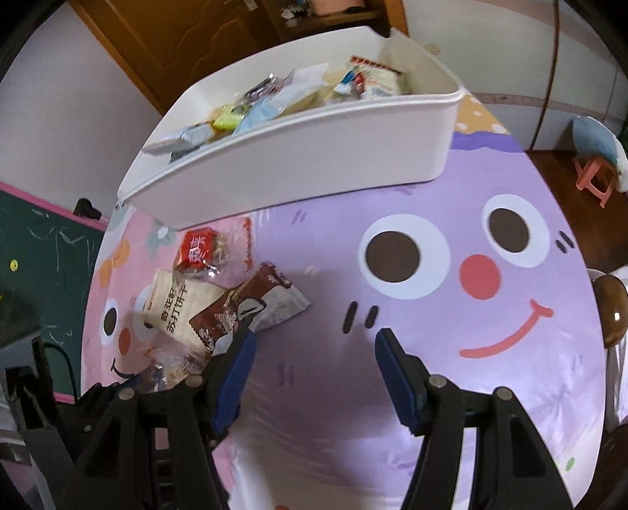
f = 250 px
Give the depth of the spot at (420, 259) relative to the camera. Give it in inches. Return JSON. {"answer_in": 6.3}
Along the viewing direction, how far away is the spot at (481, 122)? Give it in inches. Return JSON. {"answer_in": 7.8}
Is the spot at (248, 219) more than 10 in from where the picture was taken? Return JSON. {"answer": false}
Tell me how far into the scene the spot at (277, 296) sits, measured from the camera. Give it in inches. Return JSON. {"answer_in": 6.5}
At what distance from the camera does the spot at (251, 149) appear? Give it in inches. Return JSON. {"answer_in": 5.9}
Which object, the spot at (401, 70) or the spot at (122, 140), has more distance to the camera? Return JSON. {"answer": "spot at (122, 140)"}
